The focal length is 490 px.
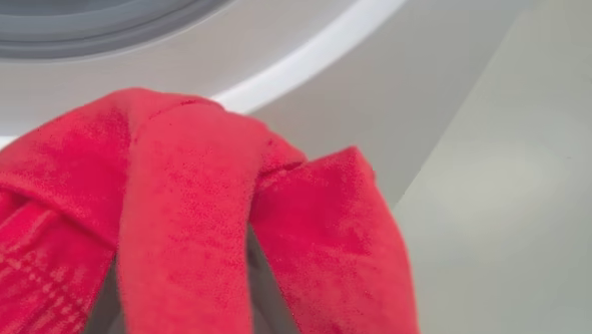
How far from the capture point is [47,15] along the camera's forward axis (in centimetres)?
23.1

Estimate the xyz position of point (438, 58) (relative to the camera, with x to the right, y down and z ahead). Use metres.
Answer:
(0.095, -0.074, 0.358)

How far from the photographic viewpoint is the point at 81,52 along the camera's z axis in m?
0.26

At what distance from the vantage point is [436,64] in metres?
0.36

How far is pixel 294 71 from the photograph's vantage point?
1.049 ft

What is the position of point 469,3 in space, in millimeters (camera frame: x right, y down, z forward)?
(104, -100, 318)

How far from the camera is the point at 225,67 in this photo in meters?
0.30

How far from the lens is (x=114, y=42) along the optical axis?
261 mm

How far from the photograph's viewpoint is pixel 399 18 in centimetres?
30.9

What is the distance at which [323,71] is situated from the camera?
32.8cm

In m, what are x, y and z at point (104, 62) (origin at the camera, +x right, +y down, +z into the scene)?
(-0.111, -0.060, 0.271)

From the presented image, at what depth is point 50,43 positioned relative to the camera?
247mm
